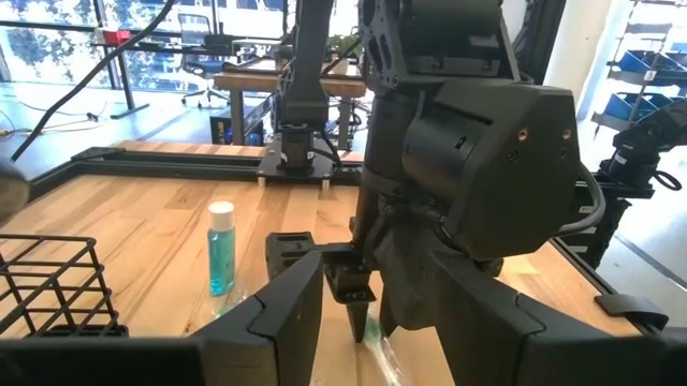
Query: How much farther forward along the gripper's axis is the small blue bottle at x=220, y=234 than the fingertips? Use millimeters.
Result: 188
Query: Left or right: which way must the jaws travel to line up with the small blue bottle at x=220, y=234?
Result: left
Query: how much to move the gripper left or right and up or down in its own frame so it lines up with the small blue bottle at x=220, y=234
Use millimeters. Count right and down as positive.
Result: [-124, 84]
